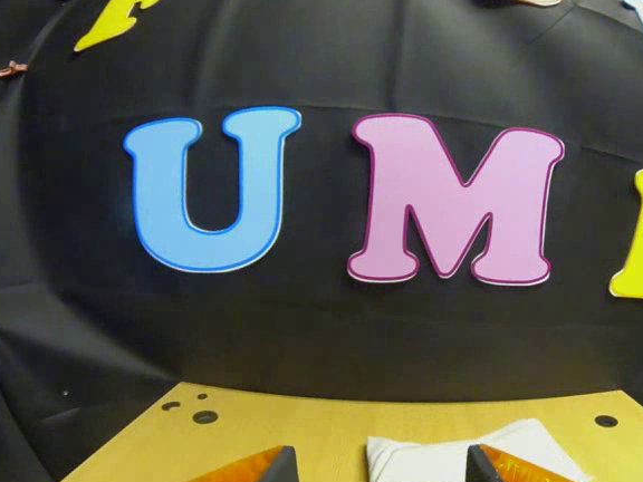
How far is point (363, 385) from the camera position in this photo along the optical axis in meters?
0.629

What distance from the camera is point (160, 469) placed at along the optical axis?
43.2 centimetres

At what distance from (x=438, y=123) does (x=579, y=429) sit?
2.231 ft

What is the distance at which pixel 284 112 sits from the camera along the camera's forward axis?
0.522 m

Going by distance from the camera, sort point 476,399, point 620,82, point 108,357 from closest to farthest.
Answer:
point 620,82 < point 476,399 < point 108,357

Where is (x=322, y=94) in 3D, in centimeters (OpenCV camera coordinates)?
(-0.8, -25.6, 50.9)

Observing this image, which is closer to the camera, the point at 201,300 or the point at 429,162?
the point at 429,162

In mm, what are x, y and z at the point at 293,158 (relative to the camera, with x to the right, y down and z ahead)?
(-47, -144, 540)

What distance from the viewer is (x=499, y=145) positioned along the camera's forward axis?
47.8cm

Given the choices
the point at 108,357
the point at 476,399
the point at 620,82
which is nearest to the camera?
the point at 620,82

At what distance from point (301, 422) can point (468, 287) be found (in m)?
0.416

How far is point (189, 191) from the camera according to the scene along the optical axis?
573 millimetres

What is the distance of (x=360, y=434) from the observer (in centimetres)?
54.0

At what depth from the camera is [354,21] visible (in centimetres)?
47.1

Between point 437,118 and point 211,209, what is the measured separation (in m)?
0.386

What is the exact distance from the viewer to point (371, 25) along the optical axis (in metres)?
0.468

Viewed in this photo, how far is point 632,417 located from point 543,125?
68.8 cm

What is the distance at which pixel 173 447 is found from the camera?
49.8 centimetres

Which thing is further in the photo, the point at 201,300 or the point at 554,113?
the point at 201,300

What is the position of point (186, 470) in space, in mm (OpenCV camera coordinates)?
(-241, 399, 436)

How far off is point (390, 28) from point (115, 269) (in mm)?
684

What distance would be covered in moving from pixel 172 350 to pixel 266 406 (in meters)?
0.241

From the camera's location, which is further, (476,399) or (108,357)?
(108,357)
